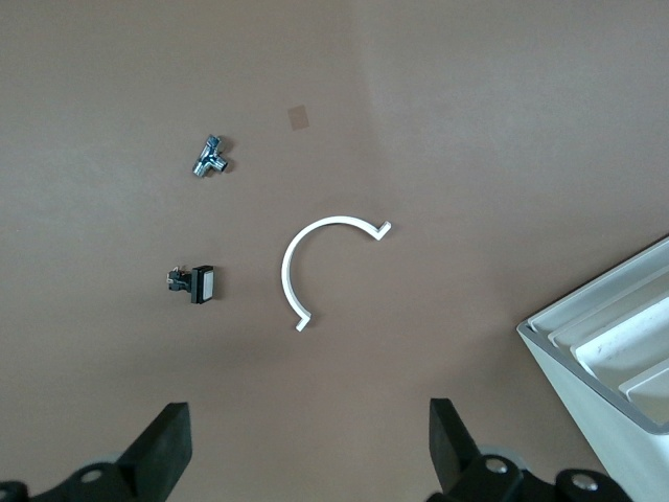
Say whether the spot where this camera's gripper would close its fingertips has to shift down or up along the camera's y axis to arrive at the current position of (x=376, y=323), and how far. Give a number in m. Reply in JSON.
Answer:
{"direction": "down", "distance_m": 0.037}

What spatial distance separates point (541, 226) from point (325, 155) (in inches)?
12.51

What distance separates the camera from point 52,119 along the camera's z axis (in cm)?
55.6

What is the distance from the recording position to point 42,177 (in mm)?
568

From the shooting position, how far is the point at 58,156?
564mm

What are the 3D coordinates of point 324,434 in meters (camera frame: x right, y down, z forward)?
(-0.020, 0.274, 0.618)

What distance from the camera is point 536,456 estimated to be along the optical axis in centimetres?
61.6

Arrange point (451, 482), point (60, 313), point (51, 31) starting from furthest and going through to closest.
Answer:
point (60, 313), point (51, 31), point (451, 482)

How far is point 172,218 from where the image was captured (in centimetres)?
57.4

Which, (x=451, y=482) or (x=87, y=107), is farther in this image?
(x=87, y=107)

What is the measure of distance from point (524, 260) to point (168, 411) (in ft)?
1.775

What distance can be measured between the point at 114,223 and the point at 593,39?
27.48 inches

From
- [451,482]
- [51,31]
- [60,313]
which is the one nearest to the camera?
[451,482]

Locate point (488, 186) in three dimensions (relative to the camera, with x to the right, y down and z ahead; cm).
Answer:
(20.8, -9.5, 55.8)

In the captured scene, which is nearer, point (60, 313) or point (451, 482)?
point (451, 482)

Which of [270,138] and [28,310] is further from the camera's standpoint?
[28,310]

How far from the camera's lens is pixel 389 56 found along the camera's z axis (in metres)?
0.535

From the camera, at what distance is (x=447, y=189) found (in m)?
0.559

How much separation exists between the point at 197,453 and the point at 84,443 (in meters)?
0.178

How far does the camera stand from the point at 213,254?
1.903 ft

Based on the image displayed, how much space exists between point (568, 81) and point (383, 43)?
25.1 centimetres

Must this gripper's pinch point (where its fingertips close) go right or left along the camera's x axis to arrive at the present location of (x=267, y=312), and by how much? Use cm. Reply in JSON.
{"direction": "left", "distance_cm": 9.3}

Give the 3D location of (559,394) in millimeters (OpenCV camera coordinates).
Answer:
(322, 202, 582)

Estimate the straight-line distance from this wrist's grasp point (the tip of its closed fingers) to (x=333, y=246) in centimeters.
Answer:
41.7

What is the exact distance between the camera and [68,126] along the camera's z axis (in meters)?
0.557

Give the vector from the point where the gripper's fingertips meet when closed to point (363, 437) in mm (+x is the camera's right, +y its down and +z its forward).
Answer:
(49, 216, 453)

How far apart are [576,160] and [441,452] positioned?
1.795 ft
